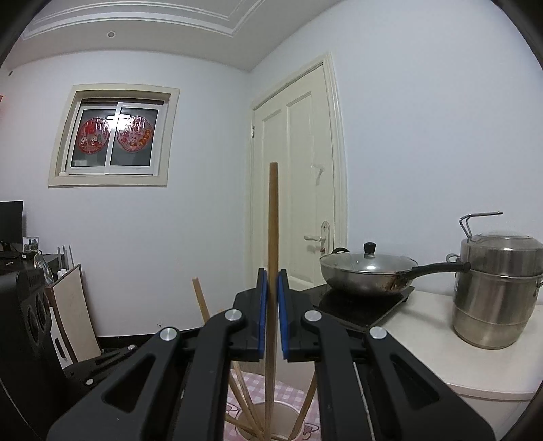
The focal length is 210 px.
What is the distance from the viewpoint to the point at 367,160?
84.2cm

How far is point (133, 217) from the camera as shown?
4.181ft

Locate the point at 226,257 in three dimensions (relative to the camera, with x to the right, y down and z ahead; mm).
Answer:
(-358, 297, 1665)

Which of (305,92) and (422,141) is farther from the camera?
(305,92)

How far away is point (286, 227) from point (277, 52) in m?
1.51

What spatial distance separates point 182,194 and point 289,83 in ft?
3.74

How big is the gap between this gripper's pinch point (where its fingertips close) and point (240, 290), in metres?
1.72

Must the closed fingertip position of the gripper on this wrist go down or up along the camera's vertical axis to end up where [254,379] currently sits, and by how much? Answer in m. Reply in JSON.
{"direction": "down", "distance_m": 0.295}

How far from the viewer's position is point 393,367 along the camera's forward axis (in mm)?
46

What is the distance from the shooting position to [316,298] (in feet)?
1.89

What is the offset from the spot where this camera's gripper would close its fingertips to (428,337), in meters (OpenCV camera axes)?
(0.369, 0.234, 0.199)

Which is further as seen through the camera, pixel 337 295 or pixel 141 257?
pixel 141 257

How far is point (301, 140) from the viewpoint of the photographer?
3.932 ft

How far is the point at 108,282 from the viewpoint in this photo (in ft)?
3.74

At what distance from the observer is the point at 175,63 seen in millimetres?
1348

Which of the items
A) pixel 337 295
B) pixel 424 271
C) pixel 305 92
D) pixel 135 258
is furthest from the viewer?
pixel 135 258

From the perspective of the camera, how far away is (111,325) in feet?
3.65

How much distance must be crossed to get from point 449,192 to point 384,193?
11.51 inches

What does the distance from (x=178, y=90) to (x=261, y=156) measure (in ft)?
3.07

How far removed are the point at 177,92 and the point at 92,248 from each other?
1.39 m

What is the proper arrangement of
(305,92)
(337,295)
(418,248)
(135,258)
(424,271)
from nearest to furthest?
(424,271) < (337,295) < (418,248) < (305,92) < (135,258)

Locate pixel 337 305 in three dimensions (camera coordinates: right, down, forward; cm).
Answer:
(18.0, 22.6, 51.1)

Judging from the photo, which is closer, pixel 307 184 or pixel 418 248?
pixel 418 248

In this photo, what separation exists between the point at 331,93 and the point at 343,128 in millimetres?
239

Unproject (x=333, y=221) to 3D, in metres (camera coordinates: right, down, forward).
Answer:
(0.313, 0.000, 1.011)

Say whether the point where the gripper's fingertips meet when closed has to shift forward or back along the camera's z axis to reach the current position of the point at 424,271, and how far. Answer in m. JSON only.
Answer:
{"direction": "forward", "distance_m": 0.229}

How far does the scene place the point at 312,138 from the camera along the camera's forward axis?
112.2 cm
